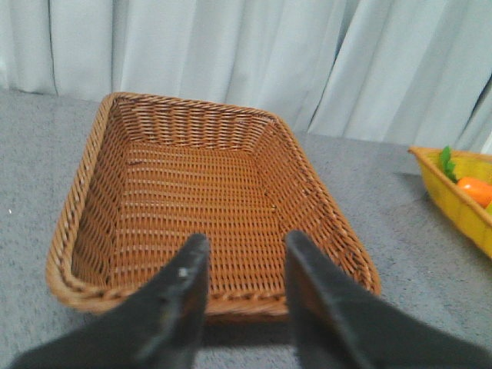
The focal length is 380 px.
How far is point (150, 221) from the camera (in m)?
0.371
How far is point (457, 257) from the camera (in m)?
0.466
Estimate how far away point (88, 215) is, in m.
0.302
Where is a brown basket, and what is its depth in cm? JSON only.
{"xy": [173, 168], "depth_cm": 46.1}
